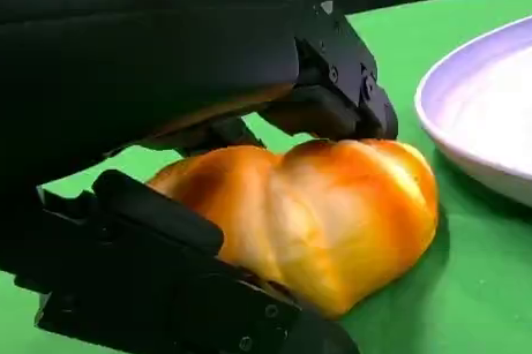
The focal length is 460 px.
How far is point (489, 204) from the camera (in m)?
0.16
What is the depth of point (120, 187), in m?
0.09
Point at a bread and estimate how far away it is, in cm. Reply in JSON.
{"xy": [328, 220], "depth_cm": 12.6}
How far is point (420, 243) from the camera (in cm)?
13.6
